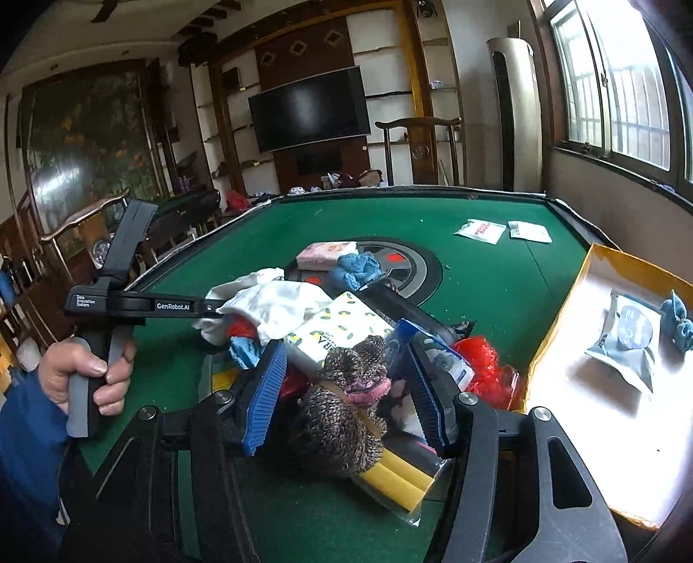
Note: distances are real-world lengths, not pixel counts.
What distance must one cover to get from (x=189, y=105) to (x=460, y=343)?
12.595ft

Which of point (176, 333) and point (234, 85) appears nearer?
point (176, 333)

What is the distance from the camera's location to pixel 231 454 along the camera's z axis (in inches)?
2.47

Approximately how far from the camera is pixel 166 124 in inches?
105.06

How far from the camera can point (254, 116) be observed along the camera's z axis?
234.6 cm

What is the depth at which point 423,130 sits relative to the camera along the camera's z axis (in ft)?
3.90

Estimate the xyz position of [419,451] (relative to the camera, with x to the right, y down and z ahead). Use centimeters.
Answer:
(4.5, 9.8, 12.9)

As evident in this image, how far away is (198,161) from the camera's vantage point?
289.0 cm

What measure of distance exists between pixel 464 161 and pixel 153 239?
2.52 meters

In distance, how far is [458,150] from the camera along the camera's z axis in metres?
1.93

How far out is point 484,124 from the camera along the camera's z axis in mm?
1730

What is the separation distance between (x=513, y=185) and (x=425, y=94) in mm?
1060

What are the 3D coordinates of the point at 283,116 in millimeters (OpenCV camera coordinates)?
(-594, -1670, 2271)

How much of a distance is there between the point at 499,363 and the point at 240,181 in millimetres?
3339

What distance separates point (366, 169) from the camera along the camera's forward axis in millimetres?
2419

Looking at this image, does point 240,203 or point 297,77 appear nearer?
point 297,77

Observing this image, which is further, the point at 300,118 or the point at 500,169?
the point at 300,118

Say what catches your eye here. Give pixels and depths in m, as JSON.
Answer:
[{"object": "knit hat", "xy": [347, 399], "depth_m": 0.129}]
